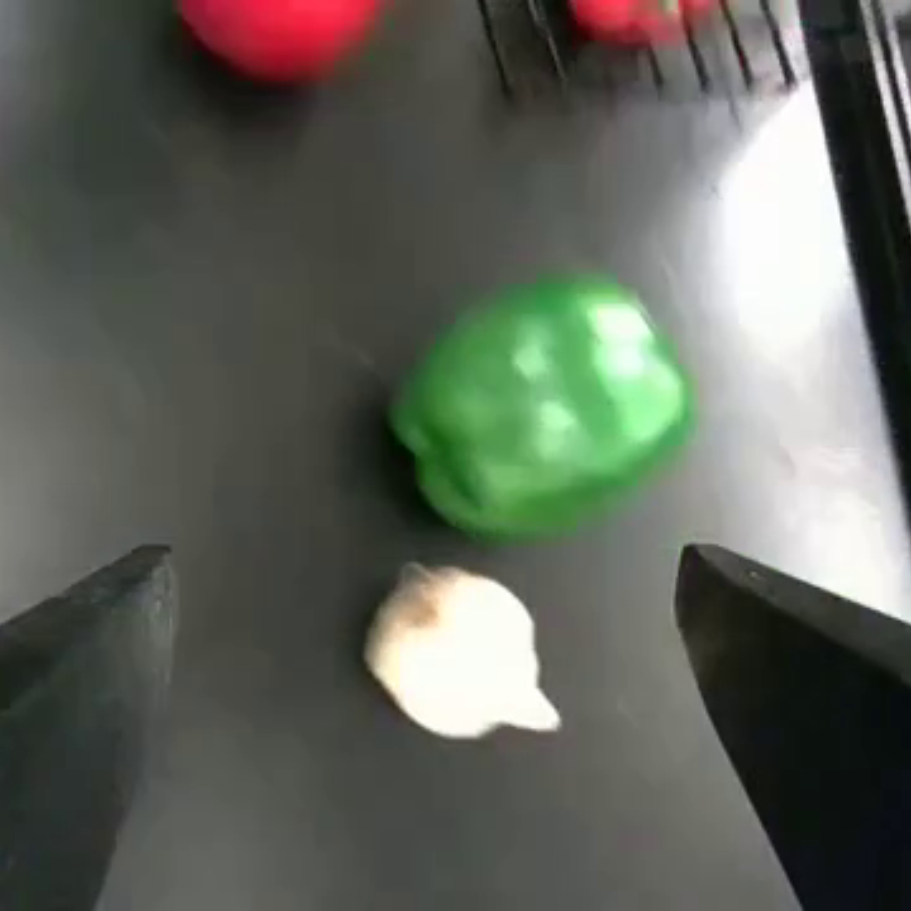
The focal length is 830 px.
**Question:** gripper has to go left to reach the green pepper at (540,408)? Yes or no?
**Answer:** no

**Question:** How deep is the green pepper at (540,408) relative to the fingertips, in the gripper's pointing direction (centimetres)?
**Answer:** roughly 11.7cm

